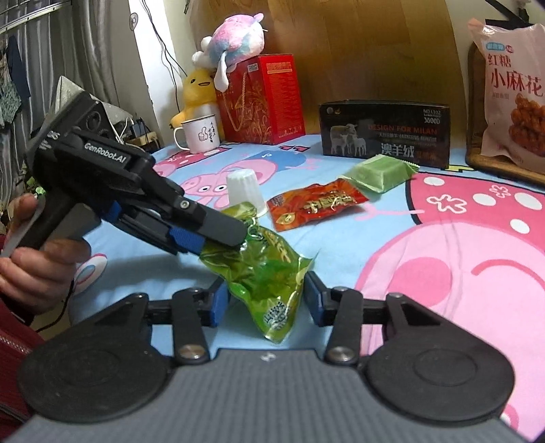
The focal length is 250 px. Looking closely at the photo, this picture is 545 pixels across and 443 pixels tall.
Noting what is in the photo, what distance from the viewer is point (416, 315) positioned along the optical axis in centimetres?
7.2

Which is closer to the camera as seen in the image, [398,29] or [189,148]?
[398,29]

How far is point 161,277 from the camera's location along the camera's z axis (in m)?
0.203

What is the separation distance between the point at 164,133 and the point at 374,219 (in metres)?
0.846

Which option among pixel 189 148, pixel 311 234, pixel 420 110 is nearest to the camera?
pixel 311 234

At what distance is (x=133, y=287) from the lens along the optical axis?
0.649 feet

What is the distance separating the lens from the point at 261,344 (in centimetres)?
13.0

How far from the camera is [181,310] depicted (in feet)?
0.263

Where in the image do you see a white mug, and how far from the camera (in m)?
(199, 135), 0.566 m

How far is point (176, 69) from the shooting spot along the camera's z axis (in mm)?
790

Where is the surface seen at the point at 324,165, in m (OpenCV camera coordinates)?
(0.083, -0.075, 0.346)

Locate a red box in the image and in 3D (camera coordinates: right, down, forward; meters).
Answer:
(262, 99), at (-0.006, -0.242, 0.477)

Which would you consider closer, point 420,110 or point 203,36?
point 420,110

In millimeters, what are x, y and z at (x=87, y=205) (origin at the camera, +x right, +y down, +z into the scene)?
(-128, -9, 151)

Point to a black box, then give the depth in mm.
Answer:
[385, 133], 306 mm

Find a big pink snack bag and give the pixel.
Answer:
(511, 92)

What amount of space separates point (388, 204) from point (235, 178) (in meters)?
0.150

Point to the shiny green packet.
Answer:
(266, 279)

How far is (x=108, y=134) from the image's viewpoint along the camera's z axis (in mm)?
187

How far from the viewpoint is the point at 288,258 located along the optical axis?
144 mm

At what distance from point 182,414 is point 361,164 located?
0.277 m

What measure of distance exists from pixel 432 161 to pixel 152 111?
0.870m
